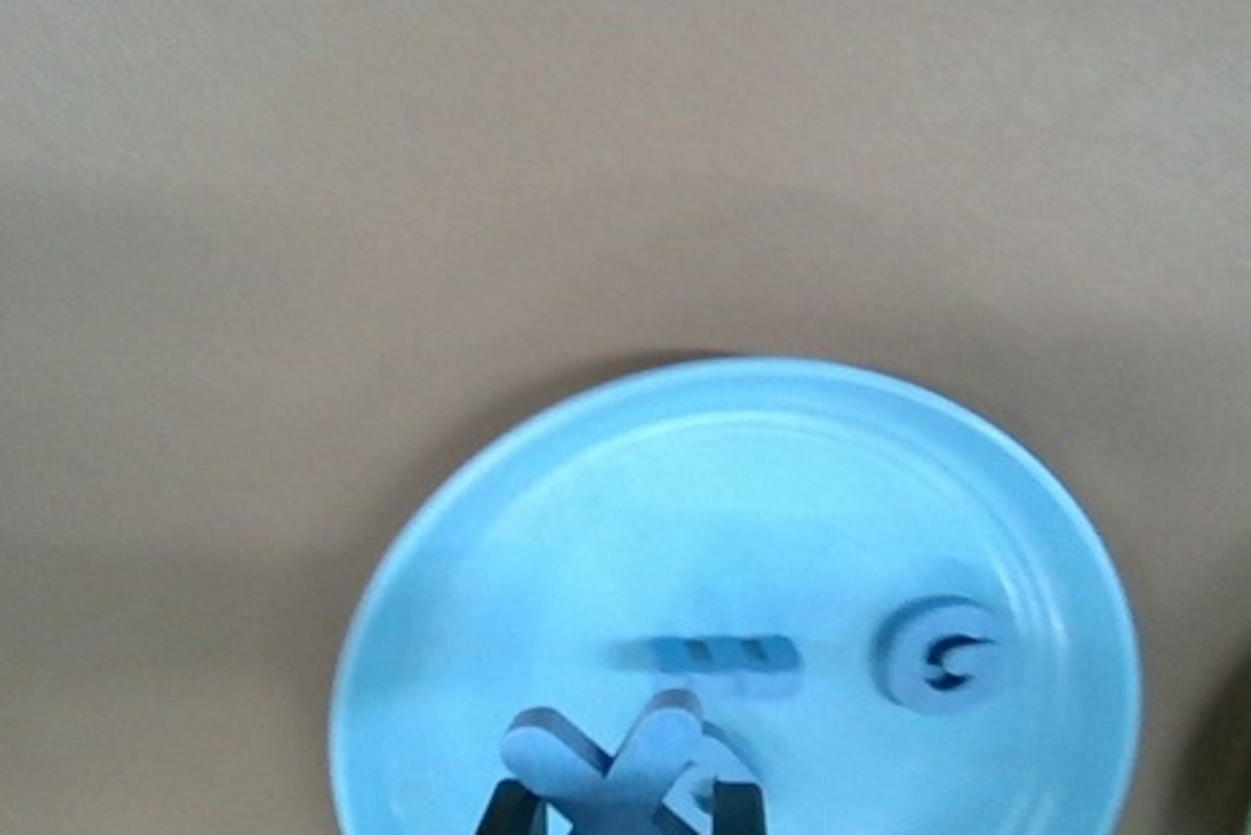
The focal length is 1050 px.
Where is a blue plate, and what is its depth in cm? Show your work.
Location: (801, 501)
Edge pixels: (367, 595), (1138, 695)
Span in the image = sqrt((1138 - 367)^2 + (695 - 595)^2) = 777 px
Actual span ≈ 18.7 cm
Distance = focal length * actual span / span in the image = 1050 * 18.7 / 777 = 25.3 cm
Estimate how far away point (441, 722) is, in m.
0.261
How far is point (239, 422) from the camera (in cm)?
24.5
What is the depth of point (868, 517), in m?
0.262
